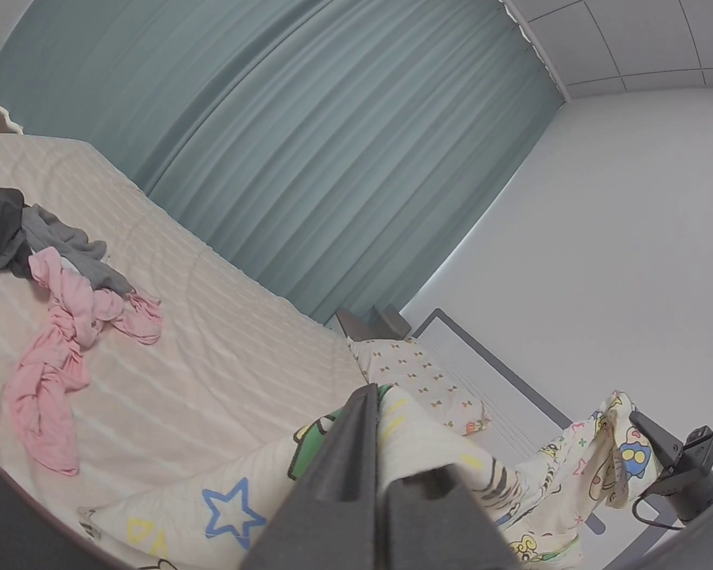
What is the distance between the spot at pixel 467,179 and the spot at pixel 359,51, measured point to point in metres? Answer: 1.06
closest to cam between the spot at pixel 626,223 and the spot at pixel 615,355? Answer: spot at pixel 615,355
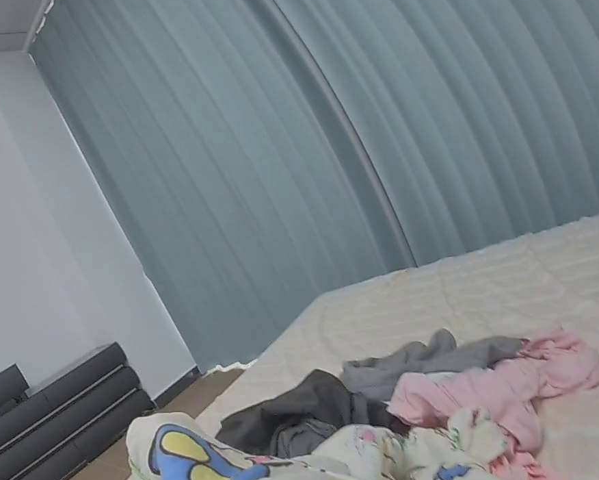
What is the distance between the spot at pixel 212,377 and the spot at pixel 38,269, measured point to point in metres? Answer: 1.48
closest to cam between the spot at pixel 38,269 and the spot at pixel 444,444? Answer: spot at pixel 444,444
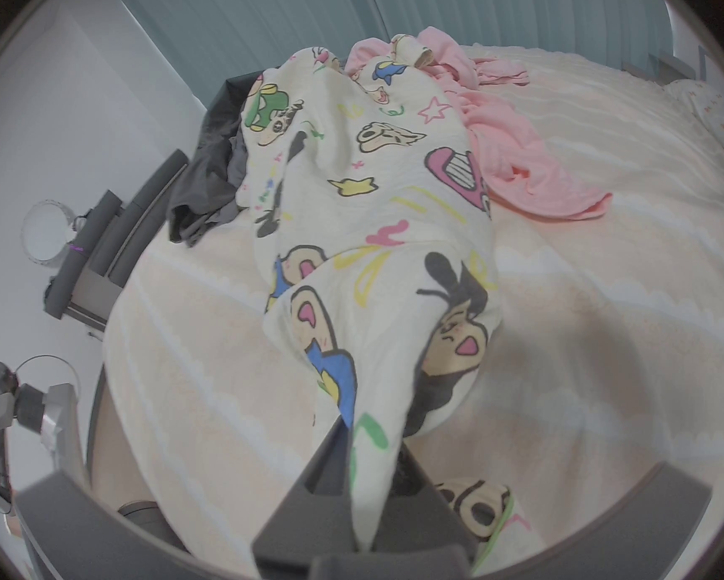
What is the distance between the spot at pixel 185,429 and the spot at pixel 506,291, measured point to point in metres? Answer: 0.24
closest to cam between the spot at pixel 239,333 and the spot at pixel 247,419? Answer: spot at pixel 247,419
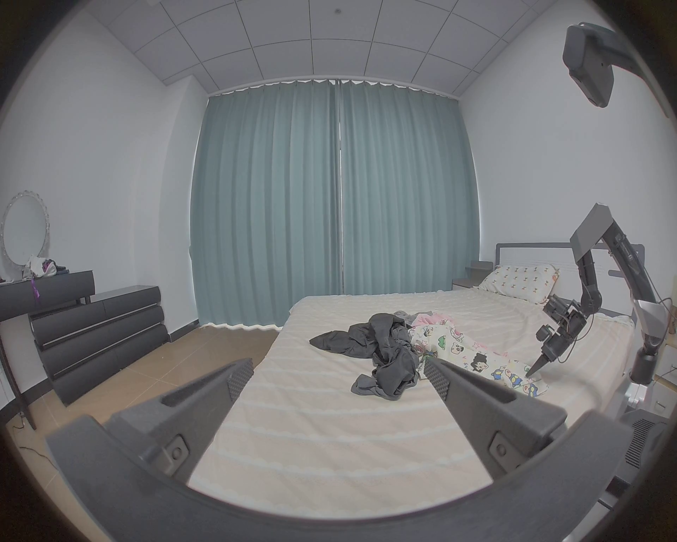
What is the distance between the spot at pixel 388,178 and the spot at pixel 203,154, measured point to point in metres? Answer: 2.10
